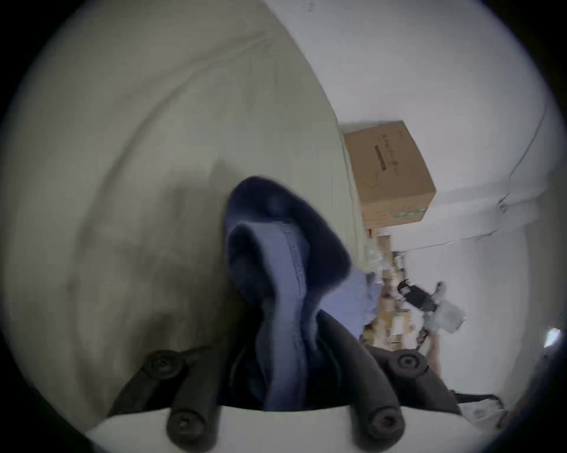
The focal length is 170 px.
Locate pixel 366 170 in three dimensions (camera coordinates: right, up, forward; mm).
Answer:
(523, 360, 945)

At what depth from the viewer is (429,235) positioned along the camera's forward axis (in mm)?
2360

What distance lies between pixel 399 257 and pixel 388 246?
112.0cm

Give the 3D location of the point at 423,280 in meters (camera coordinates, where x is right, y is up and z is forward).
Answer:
(2.625, -1.001, 2.353)

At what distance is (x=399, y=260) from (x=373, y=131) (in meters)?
2.35

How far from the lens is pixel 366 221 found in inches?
44.42

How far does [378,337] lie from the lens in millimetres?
1038

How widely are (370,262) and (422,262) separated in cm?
267.8

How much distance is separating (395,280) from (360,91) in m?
2.51

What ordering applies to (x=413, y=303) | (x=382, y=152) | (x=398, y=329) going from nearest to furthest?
(x=413, y=303), (x=382, y=152), (x=398, y=329)

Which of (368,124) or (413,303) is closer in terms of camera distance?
(413,303)

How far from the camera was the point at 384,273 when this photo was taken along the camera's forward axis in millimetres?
1663

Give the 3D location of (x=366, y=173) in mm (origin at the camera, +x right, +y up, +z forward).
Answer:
(518, 340, 940)

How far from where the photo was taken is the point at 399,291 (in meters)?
0.35

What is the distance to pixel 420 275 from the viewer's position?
2.40m

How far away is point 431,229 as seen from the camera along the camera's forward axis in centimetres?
229.2

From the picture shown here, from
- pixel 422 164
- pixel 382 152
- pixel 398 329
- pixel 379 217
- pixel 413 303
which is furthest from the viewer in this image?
pixel 398 329

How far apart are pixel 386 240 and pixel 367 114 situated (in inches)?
54.59

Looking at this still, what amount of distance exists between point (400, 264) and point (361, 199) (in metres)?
2.29

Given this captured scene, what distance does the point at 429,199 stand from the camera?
75.4cm

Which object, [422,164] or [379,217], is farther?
[379,217]

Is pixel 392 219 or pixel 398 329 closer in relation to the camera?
pixel 392 219

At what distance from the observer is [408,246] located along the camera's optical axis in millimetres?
2632
